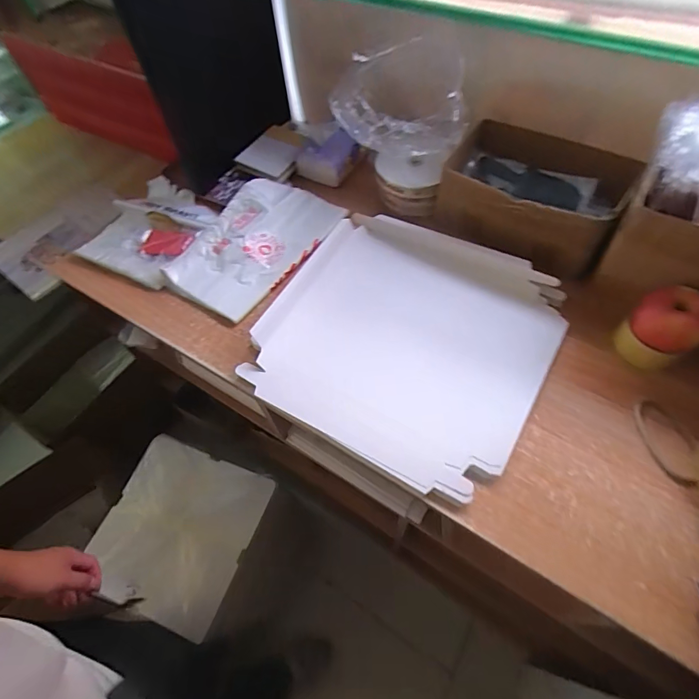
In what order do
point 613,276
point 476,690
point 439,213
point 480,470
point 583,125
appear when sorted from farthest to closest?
point 476,690 → point 583,125 → point 439,213 → point 613,276 → point 480,470

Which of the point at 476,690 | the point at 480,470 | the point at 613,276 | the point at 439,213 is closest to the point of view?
the point at 480,470

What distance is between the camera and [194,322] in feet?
2.138

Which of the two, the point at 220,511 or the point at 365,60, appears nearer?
the point at 365,60

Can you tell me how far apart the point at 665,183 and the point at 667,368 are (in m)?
0.245

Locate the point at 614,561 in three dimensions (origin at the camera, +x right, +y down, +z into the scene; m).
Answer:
(0.293, 0.234, 0.454)

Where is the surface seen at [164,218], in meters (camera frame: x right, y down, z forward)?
(-0.327, -0.232, 0.727)

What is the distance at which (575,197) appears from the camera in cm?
66.0

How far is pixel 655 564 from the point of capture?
0.449m

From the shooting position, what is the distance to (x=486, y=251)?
62.8 cm

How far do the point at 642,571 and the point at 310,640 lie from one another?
906 millimetres

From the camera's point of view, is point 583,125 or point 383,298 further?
point 583,125

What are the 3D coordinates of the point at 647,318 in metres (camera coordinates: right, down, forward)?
(0.386, -0.040, 0.531)

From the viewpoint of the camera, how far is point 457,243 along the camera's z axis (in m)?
0.649

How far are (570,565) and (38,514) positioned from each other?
50.13 inches

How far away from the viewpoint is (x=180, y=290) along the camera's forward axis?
67.3 cm

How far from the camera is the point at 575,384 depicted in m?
0.572

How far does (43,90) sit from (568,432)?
48.41 inches

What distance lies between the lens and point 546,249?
0.637m

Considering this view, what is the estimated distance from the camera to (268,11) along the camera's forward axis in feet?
2.051

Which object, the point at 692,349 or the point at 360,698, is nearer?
the point at 692,349

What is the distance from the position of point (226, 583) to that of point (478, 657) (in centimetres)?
73.7

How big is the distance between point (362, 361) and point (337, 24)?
0.491m
